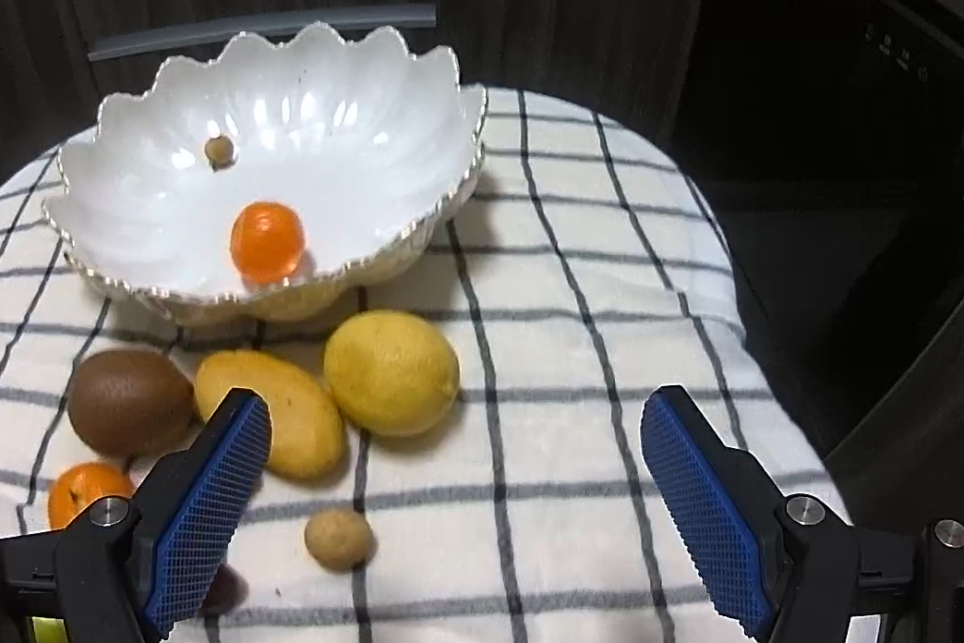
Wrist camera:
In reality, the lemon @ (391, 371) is 0.06 m wide.
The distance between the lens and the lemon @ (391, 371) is 0.23 m.
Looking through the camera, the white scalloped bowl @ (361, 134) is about 0.42 m away.
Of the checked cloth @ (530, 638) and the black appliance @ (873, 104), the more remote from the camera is the black appliance.
